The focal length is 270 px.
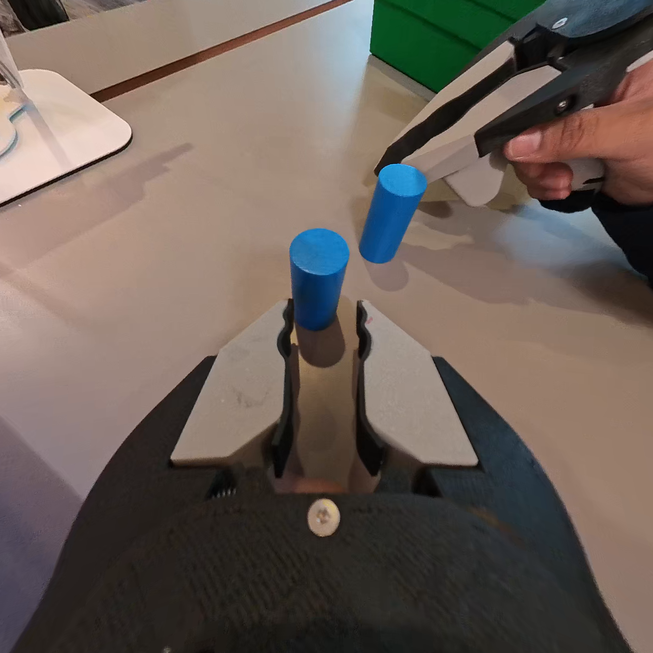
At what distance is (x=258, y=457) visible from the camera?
68 millimetres

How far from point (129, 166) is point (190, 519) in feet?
0.955

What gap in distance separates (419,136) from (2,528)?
320mm

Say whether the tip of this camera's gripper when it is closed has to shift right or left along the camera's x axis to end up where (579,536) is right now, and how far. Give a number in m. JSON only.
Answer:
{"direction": "right", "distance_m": 0.132}

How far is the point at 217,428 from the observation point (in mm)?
70

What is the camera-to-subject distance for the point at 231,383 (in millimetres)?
83

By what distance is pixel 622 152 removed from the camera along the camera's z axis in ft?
0.475

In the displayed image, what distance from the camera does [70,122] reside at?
248 millimetres

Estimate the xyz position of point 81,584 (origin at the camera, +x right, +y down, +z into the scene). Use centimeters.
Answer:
(-4.0, 4.2, 4.5)

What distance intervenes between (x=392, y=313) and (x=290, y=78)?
1.050 ft

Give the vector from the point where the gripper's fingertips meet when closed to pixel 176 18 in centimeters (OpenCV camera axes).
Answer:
(-20.0, -39.5, 21.1)

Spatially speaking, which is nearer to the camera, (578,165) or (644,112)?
(644,112)

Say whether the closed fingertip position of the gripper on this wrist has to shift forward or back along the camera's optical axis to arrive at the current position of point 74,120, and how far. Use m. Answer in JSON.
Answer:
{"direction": "forward", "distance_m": 0.097}

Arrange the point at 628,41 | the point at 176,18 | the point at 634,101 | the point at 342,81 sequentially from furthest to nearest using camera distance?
the point at 176,18 → the point at 342,81 → the point at 634,101 → the point at 628,41

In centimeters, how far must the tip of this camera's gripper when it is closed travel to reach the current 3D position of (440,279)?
10.6

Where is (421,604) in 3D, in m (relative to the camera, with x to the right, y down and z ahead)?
(0.014, 0.041, 0.040)

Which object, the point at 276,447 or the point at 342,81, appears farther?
the point at 342,81

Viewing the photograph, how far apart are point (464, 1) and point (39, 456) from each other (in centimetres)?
47.9

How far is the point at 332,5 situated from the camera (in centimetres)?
42.4

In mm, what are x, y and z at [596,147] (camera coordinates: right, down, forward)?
(143, -95, 145)

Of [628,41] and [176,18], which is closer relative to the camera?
[628,41]

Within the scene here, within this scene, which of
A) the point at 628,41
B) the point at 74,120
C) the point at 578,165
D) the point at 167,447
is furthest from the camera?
the point at 74,120

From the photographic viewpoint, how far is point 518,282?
21.3 cm

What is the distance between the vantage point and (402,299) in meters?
0.198

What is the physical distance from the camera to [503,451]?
0.213 feet

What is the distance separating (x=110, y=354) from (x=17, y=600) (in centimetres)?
11.0

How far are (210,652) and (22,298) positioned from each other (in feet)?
0.770
